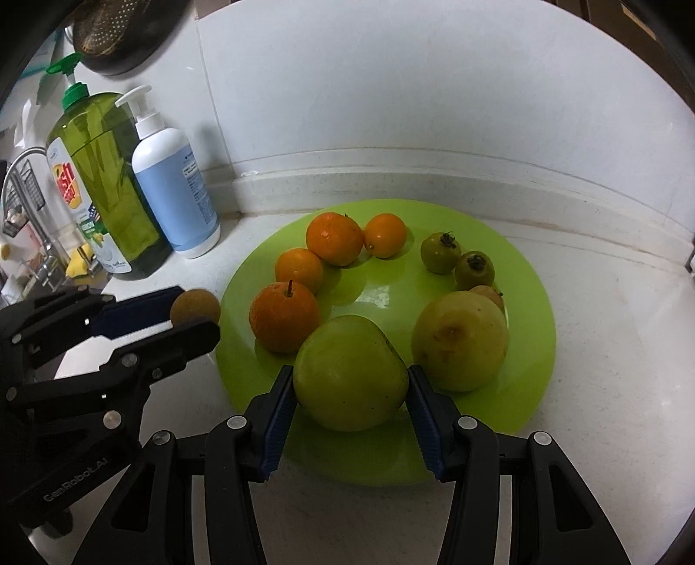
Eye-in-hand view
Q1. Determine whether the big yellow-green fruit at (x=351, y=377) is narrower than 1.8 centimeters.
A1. nope

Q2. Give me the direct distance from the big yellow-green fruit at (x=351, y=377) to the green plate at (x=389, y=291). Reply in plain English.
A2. The direct distance between the big yellow-green fruit at (x=351, y=377) and the green plate at (x=389, y=291) works out to 9.8 centimeters.

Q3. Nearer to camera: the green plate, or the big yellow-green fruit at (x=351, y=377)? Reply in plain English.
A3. Of the green plate and the big yellow-green fruit at (x=351, y=377), the camera is closer to the big yellow-green fruit.

